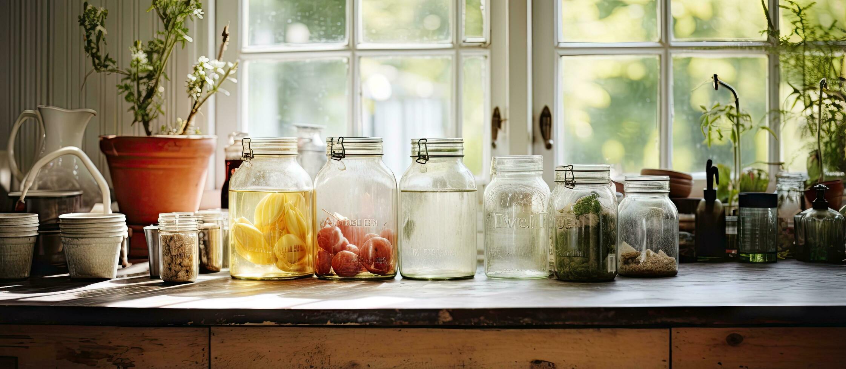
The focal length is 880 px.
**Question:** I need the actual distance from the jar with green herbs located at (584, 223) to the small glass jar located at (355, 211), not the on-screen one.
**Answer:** Measured point to point, the jar with green herbs located at (584, 223) and the small glass jar located at (355, 211) are 0.31 m apart.

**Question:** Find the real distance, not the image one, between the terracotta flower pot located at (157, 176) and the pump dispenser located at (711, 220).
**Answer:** The straight-line distance between the terracotta flower pot located at (157, 176) and the pump dispenser located at (711, 220) is 0.83 m.

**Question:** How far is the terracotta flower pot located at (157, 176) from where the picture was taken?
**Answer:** The depth of the terracotta flower pot located at (157, 176) is 1.32 m.

